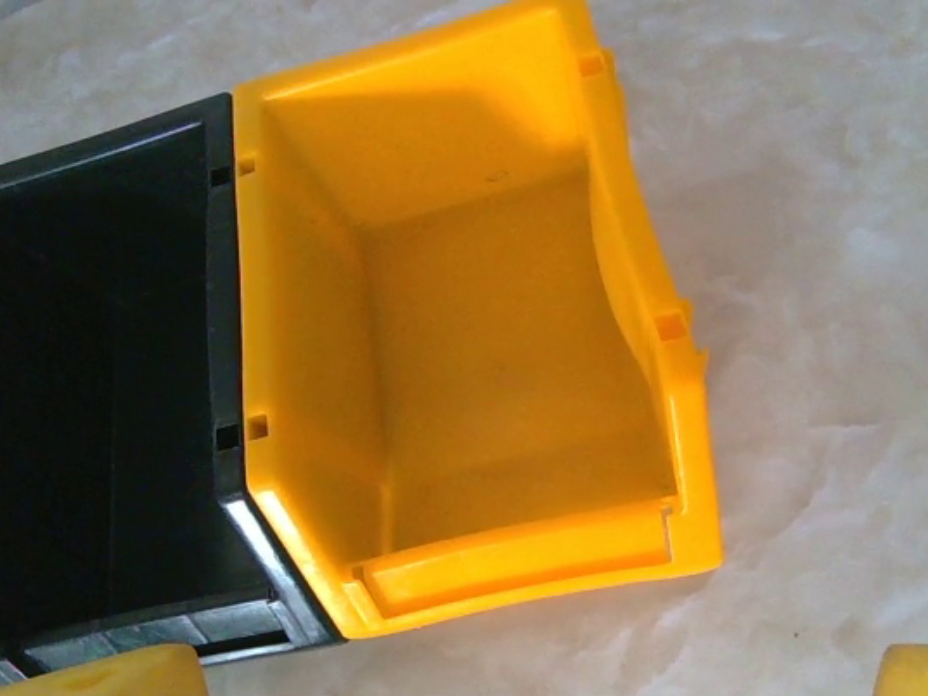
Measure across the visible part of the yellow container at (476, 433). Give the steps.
True span ≈ 18.1 cm
Edge pixels: (402, 40), (511, 602)
Span in pixels = √((511 − 402)² + (602 − 40)²) = 572 px
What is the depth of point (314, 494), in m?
0.20
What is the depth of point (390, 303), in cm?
27.7
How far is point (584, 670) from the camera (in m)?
0.23
